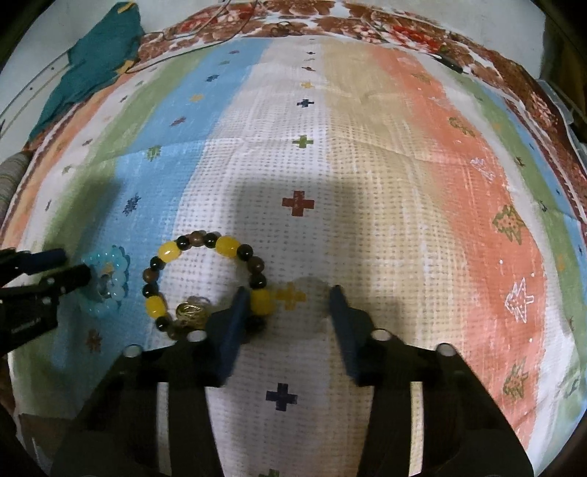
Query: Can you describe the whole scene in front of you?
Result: A striped cloth in blue, white, orange and green, with small cross and tree-like motifs, covers the surface. A loop of black, brown and yellow beads with a gold-coloured piece lies on it, with a light blue beaded piece to its left. Black gripper parts reach in from the bottom and left, and a teal cloth lies at the top left.
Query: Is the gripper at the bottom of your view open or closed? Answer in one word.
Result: Open
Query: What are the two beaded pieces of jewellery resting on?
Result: They are resting on a striped, patterned cloth.
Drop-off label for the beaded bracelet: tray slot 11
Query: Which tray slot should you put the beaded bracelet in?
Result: Tray slot 11
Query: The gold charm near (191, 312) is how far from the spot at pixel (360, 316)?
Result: 0.089m
